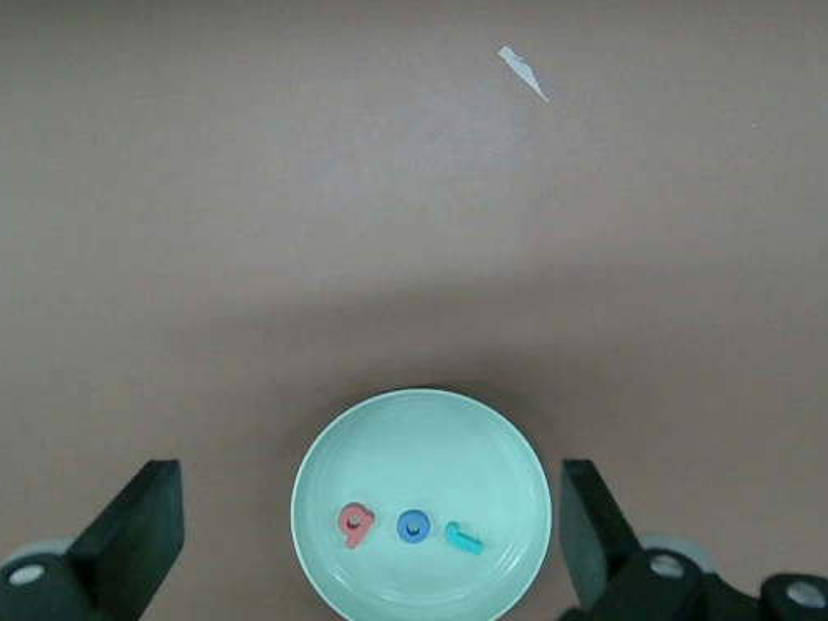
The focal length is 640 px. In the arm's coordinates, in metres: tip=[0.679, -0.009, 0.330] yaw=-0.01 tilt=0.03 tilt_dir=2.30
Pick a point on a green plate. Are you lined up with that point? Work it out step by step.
Green plate: at (417, 448)
Where the gripper would land: (411, 283)
Error right in the image ~ 0.002 m
Error up in the image ~ -0.130 m
Image right, in the arm's axes = (cos(yaw), sin(yaw)) = (cos(-0.01), sin(-0.01)) = (1.000, -0.010)
Image up, in the arm's axes = (-sin(yaw), cos(yaw)) = (0.010, 1.000)
Move = error right * image right + error up * image up = 0.002 * (1.000, -0.010) + (-0.130) * (0.010, 1.000) = (0.001, -0.130) m
Goal = tip + move = (0.679, -0.009) + (0.001, -0.130) = (0.680, -0.139) m
Length of the move = sqrt(0.001**2 + (-0.130)**2) = 0.130 m
Lined up (within 0.02 m)? 0.130 >= 0.02, so no
